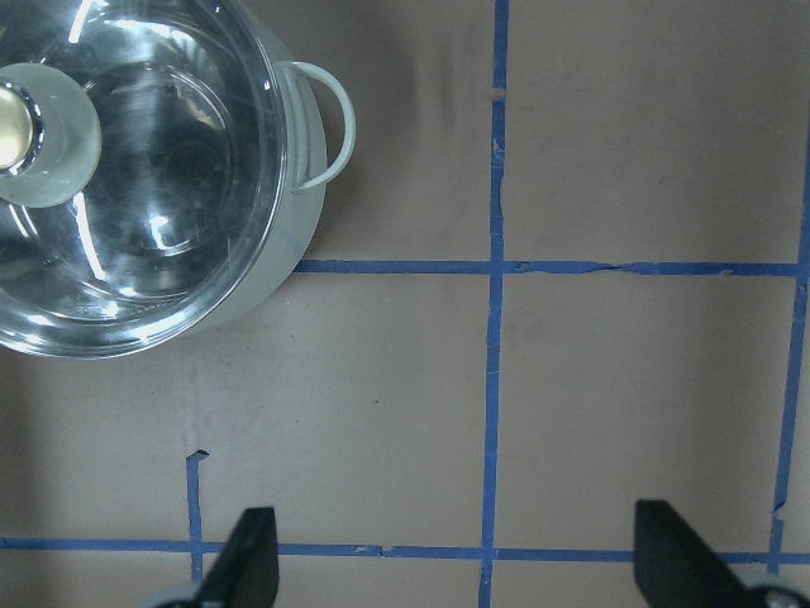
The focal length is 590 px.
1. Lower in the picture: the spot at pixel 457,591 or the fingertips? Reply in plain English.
In the picture, the spot at pixel 457,591 appears lower than the fingertips.
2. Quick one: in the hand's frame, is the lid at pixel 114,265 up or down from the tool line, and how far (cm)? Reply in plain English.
In the gripper's own frame, the lid at pixel 114,265's up/down displacement from the approach line is 6.2 cm up.
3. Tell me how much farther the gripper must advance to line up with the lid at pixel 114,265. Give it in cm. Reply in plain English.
The gripper's remaining advance to be level with the lid at pixel 114,265 is 25.7 cm.
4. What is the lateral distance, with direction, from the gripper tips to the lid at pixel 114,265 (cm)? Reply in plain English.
The left/right displacement of the lid at pixel 114,265 relative to the tool tip is 21.8 cm to the left.
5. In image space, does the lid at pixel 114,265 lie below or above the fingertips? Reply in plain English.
The lid at pixel 114,265 appears above the fingertips in the camera image.
